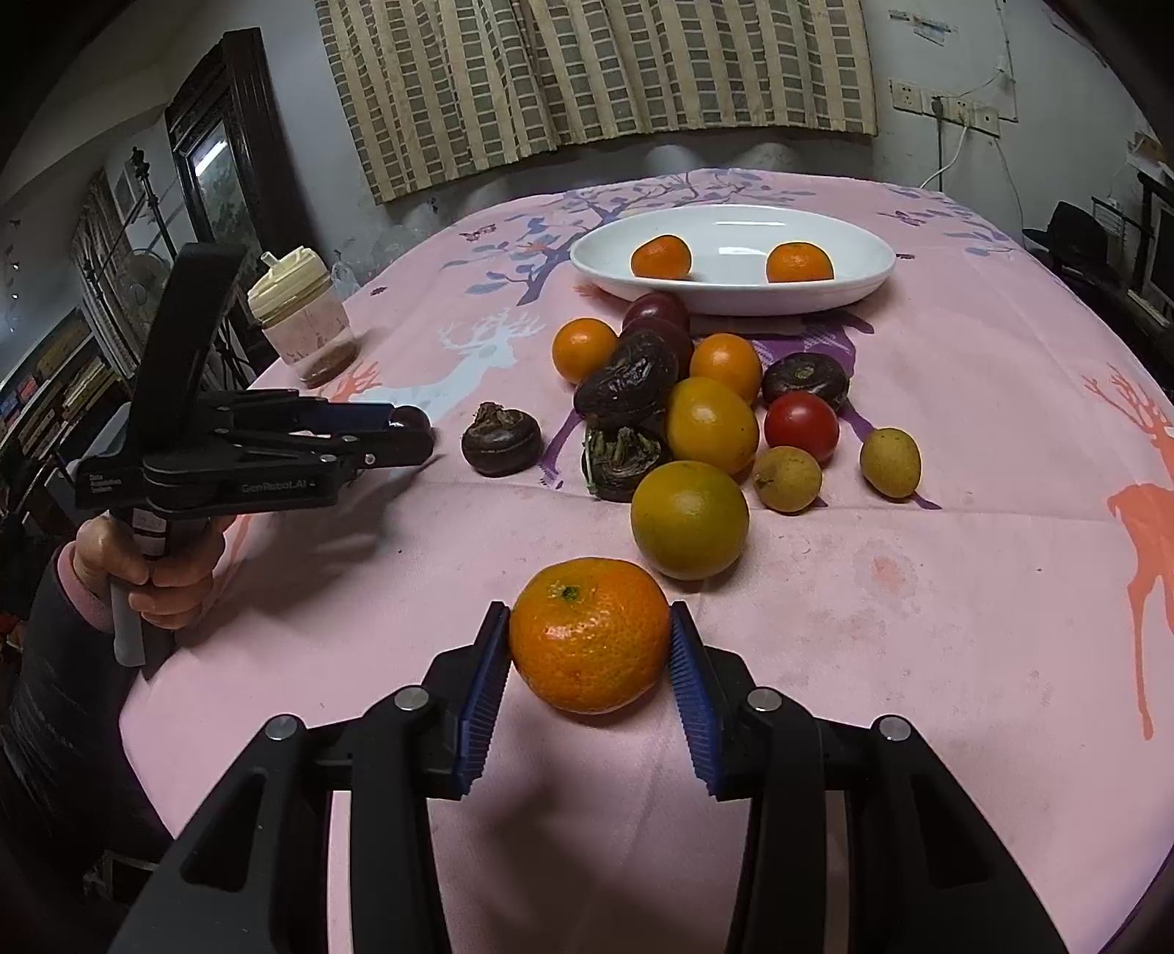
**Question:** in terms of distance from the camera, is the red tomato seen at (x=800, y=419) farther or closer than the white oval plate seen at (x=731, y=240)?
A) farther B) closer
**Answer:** B

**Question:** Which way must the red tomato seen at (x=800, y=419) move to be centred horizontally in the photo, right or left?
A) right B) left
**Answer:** B

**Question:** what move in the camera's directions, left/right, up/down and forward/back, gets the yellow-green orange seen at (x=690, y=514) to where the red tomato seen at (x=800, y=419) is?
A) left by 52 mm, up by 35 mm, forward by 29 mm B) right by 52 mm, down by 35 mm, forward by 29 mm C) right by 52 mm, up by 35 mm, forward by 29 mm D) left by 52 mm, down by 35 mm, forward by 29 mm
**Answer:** C

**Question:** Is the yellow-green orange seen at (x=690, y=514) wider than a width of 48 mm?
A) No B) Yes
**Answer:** A

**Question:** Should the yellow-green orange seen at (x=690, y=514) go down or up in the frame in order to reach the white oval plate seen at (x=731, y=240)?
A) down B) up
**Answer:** B

